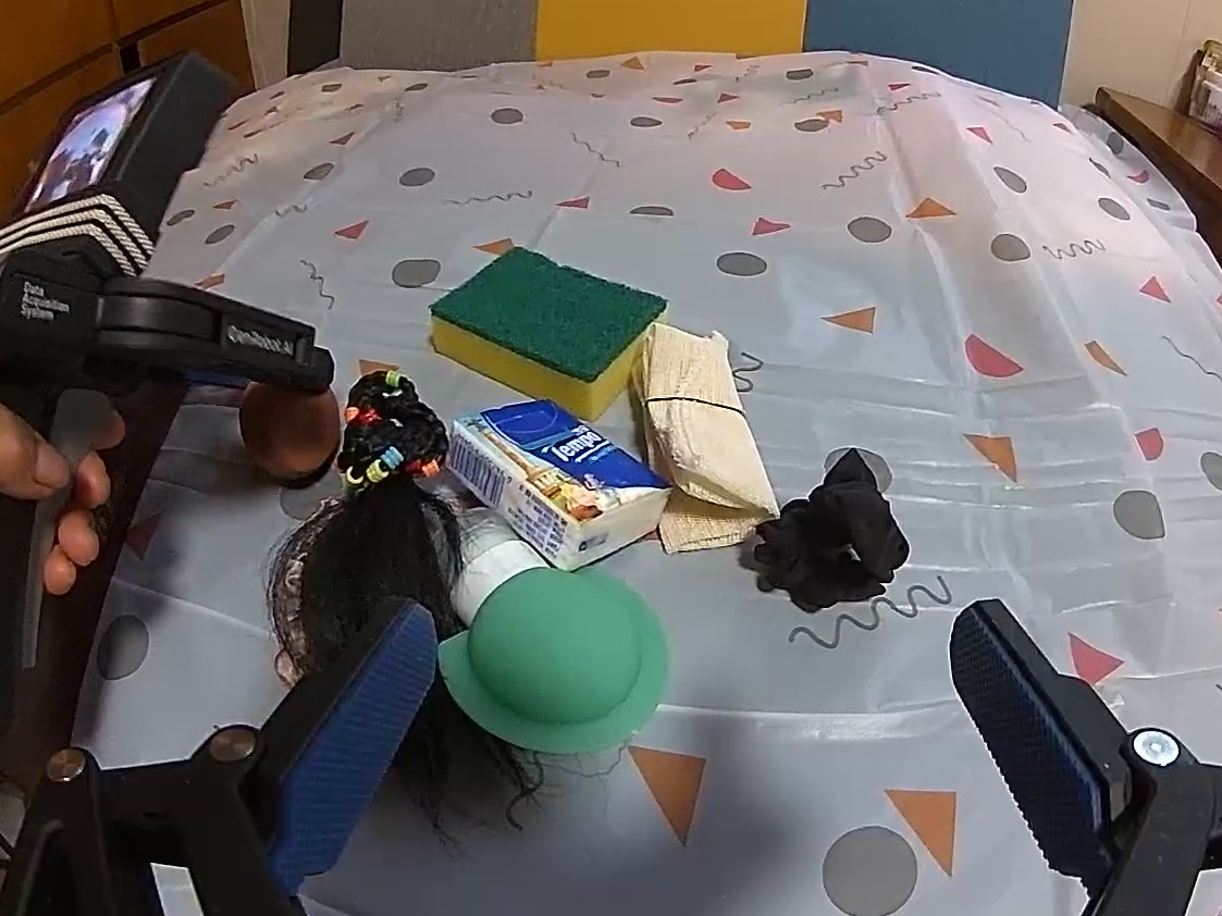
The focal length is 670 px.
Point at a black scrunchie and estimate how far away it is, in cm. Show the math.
Pixel: (832, 544)
Edges: (794, 501), (873, 596)
Size in the image = √((873 − 794)² + (596 − 501)²) = 124 px
Real size ≈ 4.6 cm
Depth = focal length × real size / size in the image = 670 × 4.6 / 124 = 24.9 cm
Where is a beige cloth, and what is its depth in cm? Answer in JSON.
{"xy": [699, 431], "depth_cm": 26.5}
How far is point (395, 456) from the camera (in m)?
0.223
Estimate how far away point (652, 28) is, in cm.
82.0
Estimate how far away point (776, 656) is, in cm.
22.5
